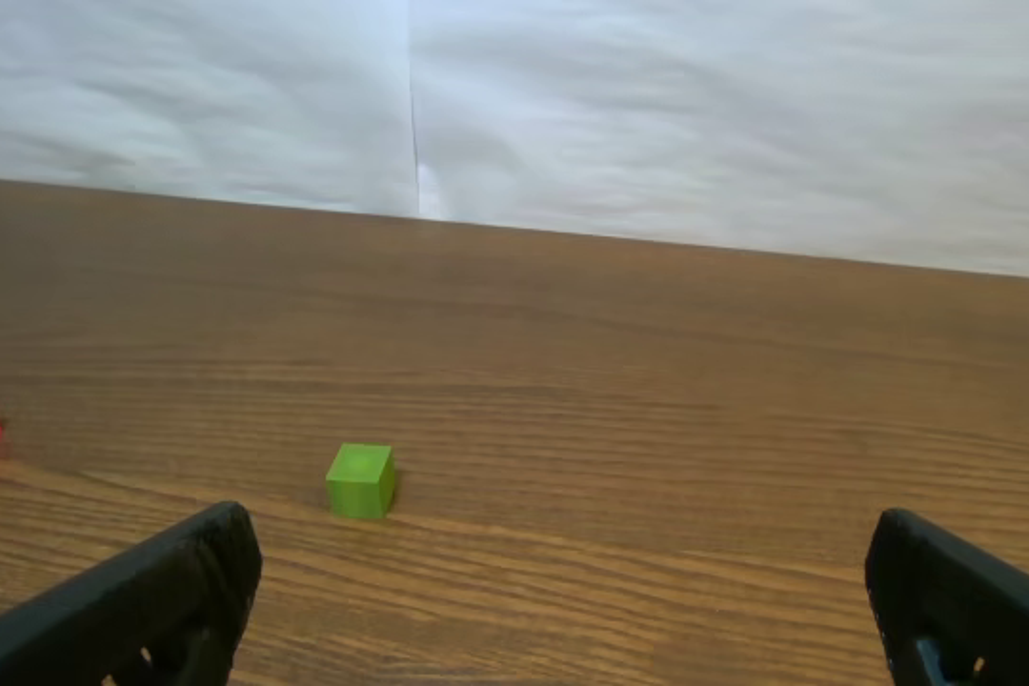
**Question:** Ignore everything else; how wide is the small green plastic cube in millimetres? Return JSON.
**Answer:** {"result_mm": 33}

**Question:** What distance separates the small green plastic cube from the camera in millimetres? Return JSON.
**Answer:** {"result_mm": 306}

